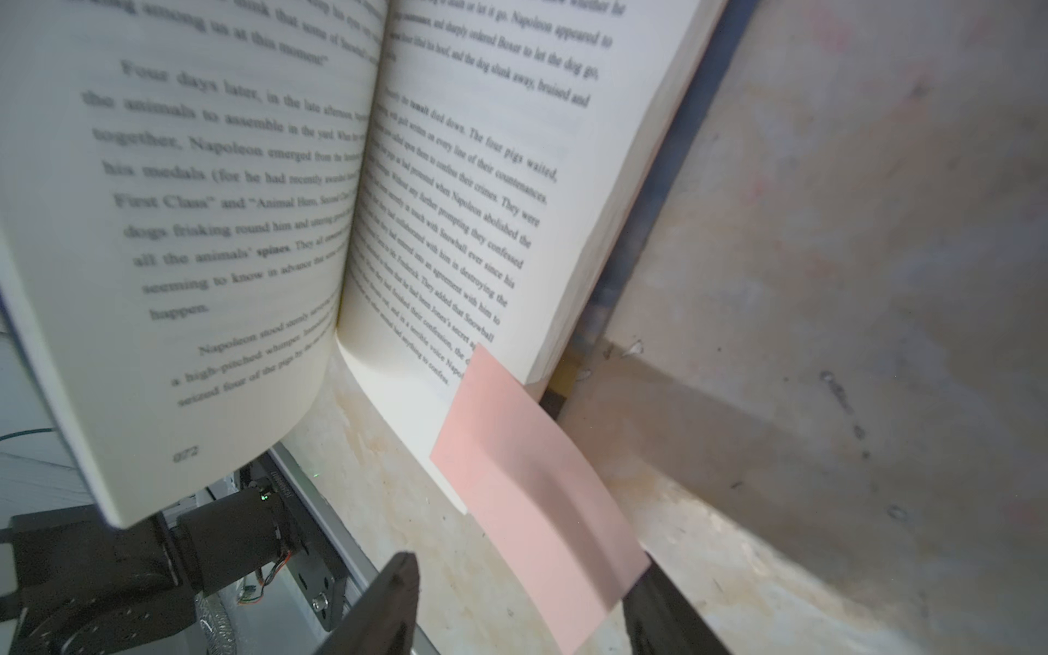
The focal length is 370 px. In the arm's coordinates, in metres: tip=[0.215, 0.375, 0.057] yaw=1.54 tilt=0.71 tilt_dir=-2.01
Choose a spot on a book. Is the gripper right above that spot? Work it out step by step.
Book: at (289, 180)
Spot straight below the gripper: (609, 484)
Gap right in the image ≈ -0.080 m
Gap up in the image ≈ 0.092 m
Image right, in the arm's axes = (cos(yaw), sin(yaw)) = (cos(1.54), sin(1.54)) = (0.031, 1.000)
Image up, in the arm's axes = (-sin(yaw), cos(yaw)) = (-1.000, 0.031)
Move = gap right · image right + gap up · image up = -0.080 · (0.031, 1.000) + 0.092 · (-1.000, 0.031) = (-0.094, -0.077) m
New position = tip + move = (0.215, 0.375) + (-0.094, -0.077) = (0.121, 0.298) m
Distance to move = √((-0.094)² + (-0.077)²) = 0.122 m
Lined up (within 0.02 m)? 0.122 ≥ 0.02, so no
